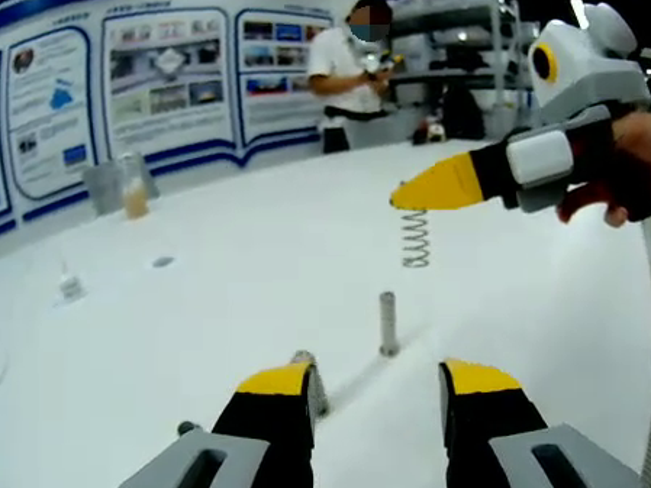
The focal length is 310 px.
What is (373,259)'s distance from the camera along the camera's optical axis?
399 millimetres

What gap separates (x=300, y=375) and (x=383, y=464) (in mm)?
114

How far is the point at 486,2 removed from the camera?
1.488 m

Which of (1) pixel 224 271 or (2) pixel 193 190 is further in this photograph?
(2) pixel 193 190

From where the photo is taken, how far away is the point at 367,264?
39.1 cm

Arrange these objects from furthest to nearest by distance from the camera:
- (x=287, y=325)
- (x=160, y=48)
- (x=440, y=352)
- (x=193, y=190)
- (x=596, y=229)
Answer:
(x=160, y=48) → (x=193, y=190) → (x=596, y=229) → (x=287, y=325) → (x=440, y=352)

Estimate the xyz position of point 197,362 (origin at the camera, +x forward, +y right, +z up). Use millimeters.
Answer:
(252, -120, -109)

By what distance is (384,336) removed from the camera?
0.235 m

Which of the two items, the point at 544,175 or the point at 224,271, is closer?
the point at 544,175

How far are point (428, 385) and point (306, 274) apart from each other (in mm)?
217

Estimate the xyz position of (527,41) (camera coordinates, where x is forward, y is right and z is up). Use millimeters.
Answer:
(2224, 2085, 2171)

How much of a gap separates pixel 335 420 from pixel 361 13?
5.356 feet

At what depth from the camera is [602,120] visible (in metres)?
0.097

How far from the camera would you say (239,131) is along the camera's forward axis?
2188 millimetres

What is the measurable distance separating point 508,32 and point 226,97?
2861 millimetres

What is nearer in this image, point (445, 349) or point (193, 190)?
point (445, 349)

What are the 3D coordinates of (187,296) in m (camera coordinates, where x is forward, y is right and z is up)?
(0.360, -0.176, -0.067)

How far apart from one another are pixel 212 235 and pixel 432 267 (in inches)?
15.52

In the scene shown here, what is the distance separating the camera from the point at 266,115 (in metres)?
2.274

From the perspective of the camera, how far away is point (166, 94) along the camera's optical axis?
1.733 m

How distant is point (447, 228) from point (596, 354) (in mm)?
316

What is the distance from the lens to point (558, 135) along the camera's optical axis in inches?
4.13

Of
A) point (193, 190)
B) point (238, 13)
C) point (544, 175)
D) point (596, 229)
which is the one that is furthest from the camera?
point (238, 13)
